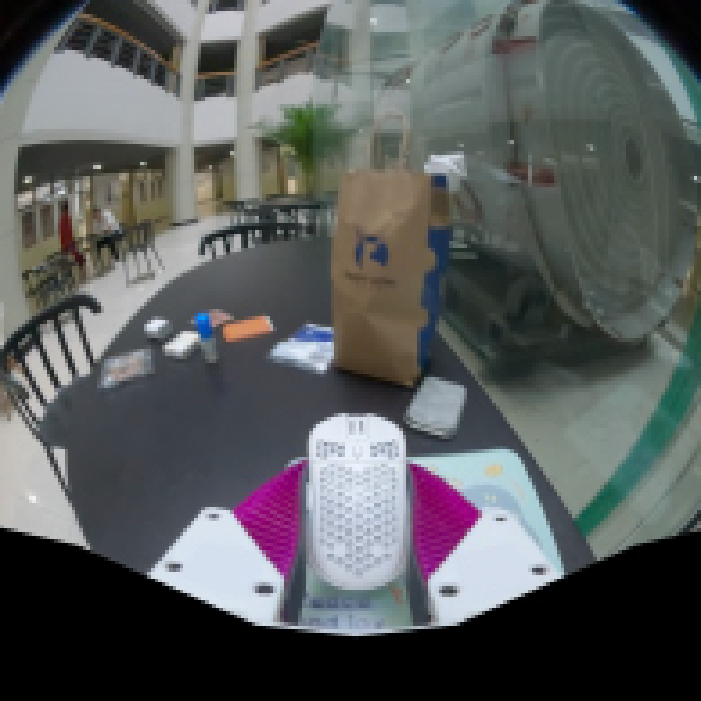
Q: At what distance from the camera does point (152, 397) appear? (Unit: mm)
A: 414 mm.
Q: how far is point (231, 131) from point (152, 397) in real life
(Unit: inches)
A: 324.0 in.
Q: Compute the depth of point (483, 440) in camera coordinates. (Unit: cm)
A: 34.6 cm.
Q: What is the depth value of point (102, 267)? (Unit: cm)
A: 427.3 cm.
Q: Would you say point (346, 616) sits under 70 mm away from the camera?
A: No.
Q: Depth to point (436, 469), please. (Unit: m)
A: 0.313 m.
